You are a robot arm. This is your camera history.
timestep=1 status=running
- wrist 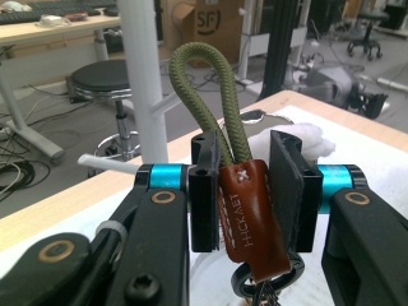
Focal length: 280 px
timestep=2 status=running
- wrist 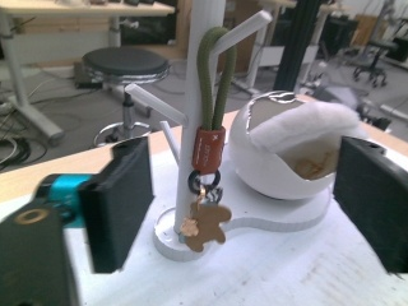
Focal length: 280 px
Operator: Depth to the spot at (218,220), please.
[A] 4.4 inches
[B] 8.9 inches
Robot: B
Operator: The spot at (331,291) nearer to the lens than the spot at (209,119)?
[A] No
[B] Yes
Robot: A
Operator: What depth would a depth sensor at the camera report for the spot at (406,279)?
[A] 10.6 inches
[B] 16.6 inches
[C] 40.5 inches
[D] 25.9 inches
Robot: A
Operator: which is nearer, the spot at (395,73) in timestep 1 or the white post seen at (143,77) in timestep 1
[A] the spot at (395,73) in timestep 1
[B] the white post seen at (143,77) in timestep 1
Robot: B
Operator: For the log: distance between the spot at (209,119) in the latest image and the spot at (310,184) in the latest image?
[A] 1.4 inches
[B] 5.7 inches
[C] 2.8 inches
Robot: B
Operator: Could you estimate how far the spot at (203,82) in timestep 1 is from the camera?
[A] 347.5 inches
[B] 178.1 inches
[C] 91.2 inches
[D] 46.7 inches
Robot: C
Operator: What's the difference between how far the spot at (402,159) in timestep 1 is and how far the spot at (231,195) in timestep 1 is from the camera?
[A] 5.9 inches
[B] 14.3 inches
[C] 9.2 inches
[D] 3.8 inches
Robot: B
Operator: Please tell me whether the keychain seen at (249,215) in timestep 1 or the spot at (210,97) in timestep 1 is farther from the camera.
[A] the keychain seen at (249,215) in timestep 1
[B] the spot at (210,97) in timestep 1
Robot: B
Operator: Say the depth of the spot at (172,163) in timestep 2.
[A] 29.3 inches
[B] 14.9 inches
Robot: B
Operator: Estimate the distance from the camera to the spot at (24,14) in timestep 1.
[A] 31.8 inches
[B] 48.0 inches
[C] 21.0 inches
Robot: B
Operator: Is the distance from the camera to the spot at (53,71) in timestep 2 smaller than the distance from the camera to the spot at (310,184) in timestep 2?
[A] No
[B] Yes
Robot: A
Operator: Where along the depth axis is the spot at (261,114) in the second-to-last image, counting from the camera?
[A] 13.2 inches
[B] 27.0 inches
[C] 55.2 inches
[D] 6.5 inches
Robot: A
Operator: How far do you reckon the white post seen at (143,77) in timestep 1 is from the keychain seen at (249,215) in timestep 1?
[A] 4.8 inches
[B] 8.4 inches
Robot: A
